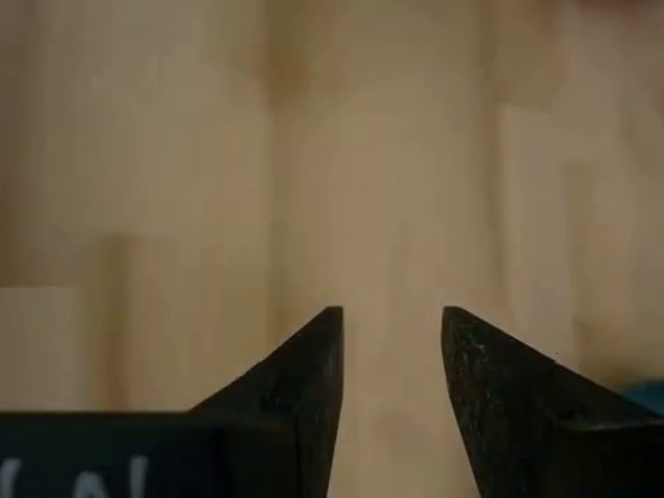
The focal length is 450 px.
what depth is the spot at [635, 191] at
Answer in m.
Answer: Approximately 0.279 m.
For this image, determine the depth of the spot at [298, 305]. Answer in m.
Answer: Approximately 0.237 m.
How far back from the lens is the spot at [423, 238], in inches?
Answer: Approximately 9.9 in.
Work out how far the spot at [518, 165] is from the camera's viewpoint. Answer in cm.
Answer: Approximately 26.5 cm.
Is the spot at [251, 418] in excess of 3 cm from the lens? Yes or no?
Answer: Yes.
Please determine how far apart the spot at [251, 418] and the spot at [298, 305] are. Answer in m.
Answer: Approximately 0.181 m.
